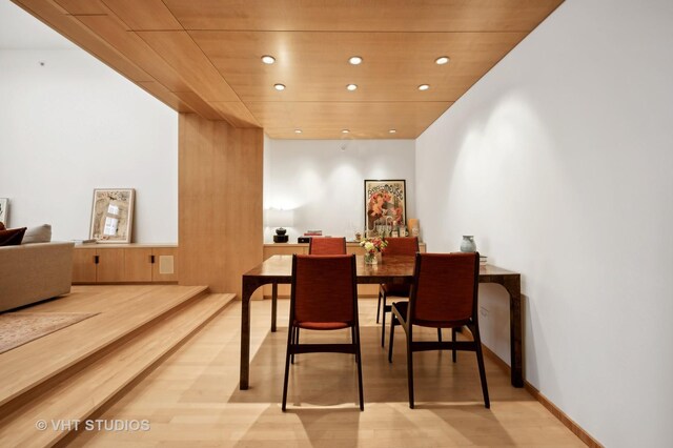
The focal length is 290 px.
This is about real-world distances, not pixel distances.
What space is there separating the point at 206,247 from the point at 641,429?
470 centimetres

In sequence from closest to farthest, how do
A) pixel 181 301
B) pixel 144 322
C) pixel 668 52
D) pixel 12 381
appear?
pixel 668 52, pixel 12 381, pixel 144 322, pixel 181 301

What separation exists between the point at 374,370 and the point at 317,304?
99 cm

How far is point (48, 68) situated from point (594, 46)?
750 cm

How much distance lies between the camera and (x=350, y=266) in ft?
6.59

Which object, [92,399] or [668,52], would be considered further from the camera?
[92,399]

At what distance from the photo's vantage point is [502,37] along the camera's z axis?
7.41ft

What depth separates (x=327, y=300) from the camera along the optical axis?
2.03 m

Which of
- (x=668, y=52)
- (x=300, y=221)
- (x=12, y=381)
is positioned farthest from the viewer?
(x=300, y=221)

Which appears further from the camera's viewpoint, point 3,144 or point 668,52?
point 3,144

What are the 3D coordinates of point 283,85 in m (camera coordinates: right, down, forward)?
(-0.56, -1.46, 3.10)

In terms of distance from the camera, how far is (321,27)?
214cm

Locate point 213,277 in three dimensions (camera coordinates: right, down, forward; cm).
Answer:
(-190, 82, 455)

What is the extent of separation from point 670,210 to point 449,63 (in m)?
2.01

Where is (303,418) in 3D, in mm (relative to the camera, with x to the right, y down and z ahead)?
(-217, 1274, 1925)

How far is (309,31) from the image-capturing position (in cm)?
218

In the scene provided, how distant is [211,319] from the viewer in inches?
147

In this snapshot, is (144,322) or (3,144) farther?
(3,144)

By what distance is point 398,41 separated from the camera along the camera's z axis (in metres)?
2.31

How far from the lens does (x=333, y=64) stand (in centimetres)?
265

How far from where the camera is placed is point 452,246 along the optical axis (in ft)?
12.2

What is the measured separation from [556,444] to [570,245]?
116 cm

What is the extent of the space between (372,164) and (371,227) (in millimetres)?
1152
